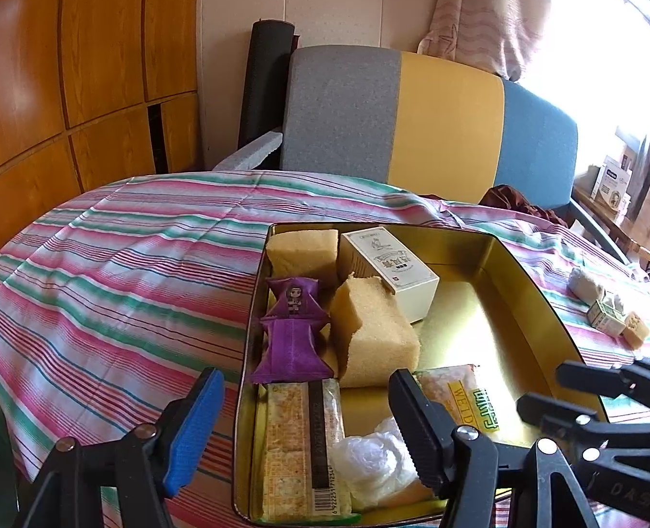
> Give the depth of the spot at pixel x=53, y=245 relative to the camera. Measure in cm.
I'd estimate 34.8 cm.
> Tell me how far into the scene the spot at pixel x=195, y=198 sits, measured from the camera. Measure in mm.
The spot at pixel x=195, y=198 sits about 466 mm away.
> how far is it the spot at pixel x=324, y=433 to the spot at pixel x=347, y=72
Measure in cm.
I get 102.3 cm.
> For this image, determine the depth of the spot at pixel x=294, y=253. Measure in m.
0.267 m.
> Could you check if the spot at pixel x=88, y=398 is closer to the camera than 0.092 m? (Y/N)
N
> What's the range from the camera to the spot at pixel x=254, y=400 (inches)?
Somewhere near 7.0 in.
